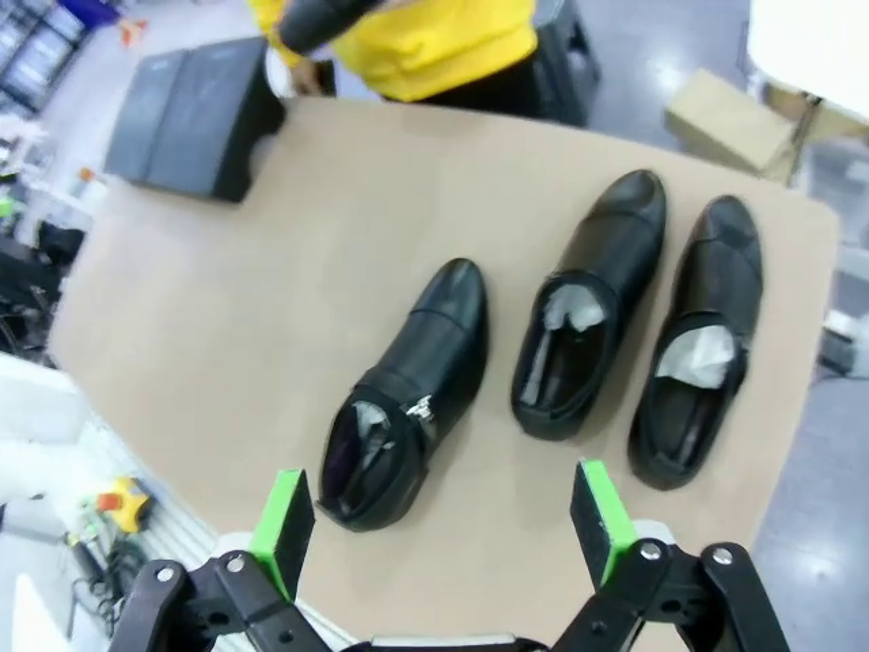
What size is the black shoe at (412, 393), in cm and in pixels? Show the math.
True size ~ 26.2 cm
Edge pixels: (338, 521), (481, 275)
Size in pixels = sqrt((481 - 338)**2 + (521 - 275)**2) = 285 px
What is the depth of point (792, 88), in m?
0.416
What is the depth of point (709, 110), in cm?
108.0
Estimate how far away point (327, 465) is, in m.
0.412
